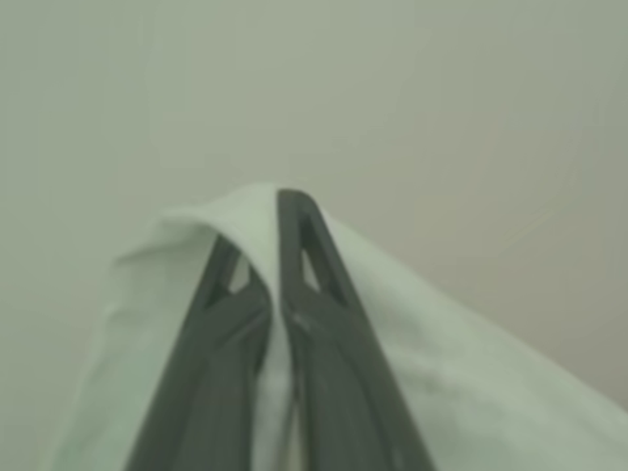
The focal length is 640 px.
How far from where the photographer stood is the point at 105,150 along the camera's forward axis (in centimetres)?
30.1

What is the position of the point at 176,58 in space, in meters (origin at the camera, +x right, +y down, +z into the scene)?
(-0.067, -0.087, 0.302)

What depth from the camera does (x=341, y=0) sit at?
0.317 metres

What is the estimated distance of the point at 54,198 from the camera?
29.8 centimetres

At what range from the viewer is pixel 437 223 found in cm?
38.0

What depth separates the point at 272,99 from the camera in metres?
0.317

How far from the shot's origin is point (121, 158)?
30.4 centimetres

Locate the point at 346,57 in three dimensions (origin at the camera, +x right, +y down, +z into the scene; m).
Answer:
(0.017, -0.092, 0.325)

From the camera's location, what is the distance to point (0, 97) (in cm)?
28.3

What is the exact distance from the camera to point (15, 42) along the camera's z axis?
28.1 cm

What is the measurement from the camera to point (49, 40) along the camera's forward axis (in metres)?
0.285
